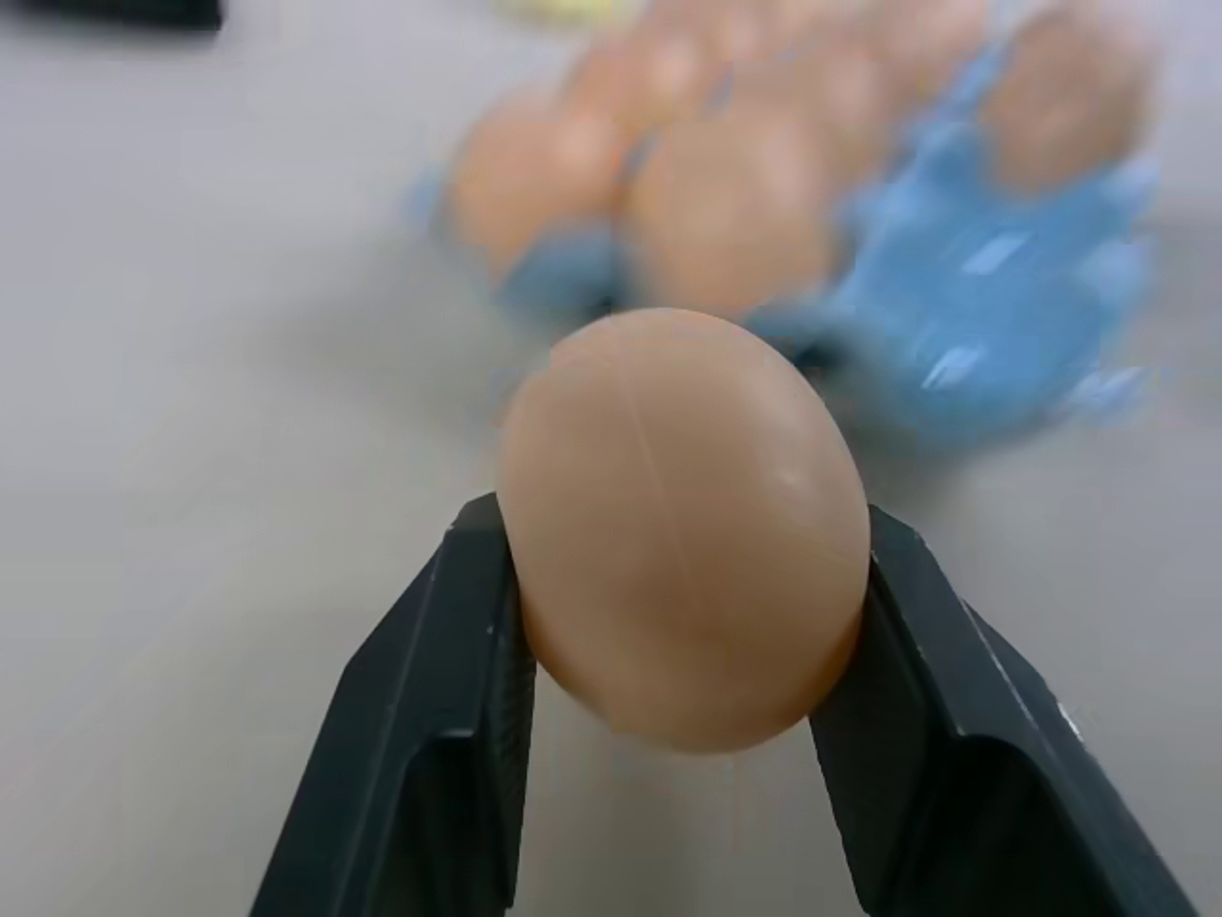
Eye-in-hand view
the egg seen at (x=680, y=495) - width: 0.035 m
